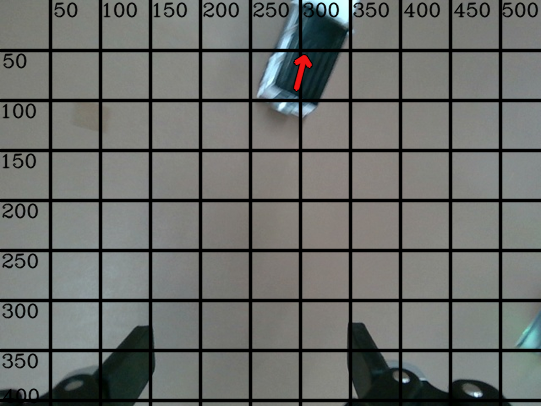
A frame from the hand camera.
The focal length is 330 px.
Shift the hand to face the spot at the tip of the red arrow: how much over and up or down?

3.6 centimetres to the right, 17.4 centimetres up

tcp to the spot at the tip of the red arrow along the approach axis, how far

11.5 centimetres

